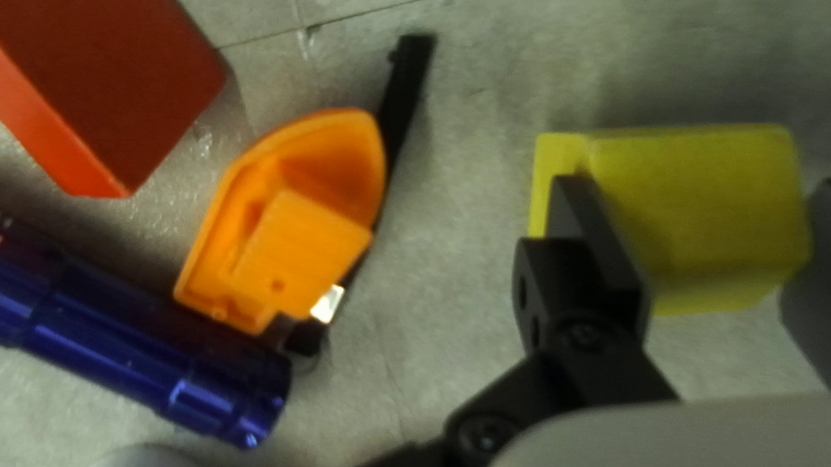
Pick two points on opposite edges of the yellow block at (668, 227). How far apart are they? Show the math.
Real span ≈ 3.6 cm
Edge pixels: (664, 128), (673, 315)
Apparent span = √((673 − 664)² + (315 − 128)²) = 187 px
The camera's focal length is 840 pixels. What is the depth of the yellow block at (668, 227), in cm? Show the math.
Distance = focal length × real span / apparent span = 840 × 3.6 / 187 = 16.2 cm
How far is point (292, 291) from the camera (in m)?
0.158
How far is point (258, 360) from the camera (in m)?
0.188
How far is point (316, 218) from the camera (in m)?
0.151
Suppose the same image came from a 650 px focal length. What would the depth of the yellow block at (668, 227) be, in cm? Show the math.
Distance = focal length × real span / apparent span = 650 × 3.6 / 187 = 12.5 cm
